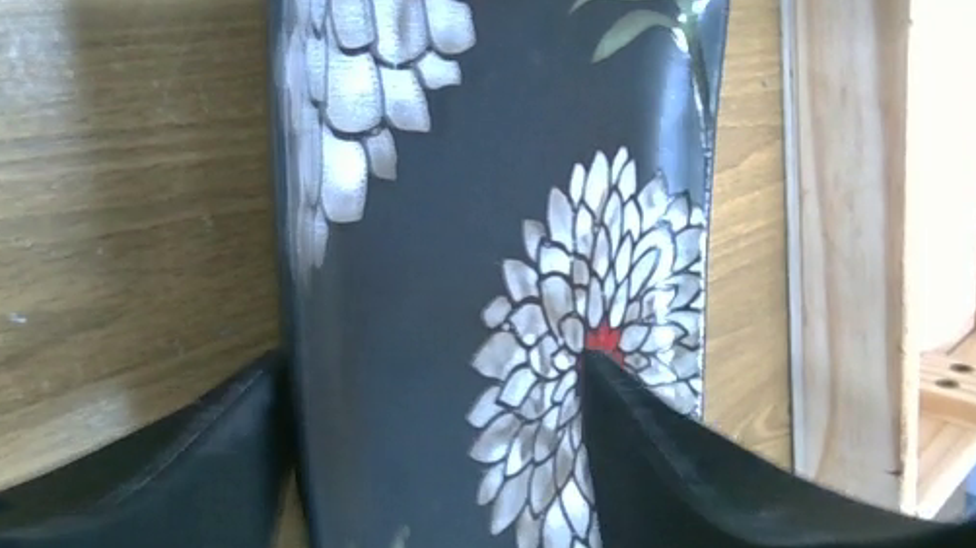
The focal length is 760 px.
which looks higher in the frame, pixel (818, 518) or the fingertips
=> the fingertips
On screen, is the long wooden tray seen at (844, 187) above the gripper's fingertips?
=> yes
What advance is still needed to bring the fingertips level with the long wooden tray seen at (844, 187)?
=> 5.7 in
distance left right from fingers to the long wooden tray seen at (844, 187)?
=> right by 6.3 in
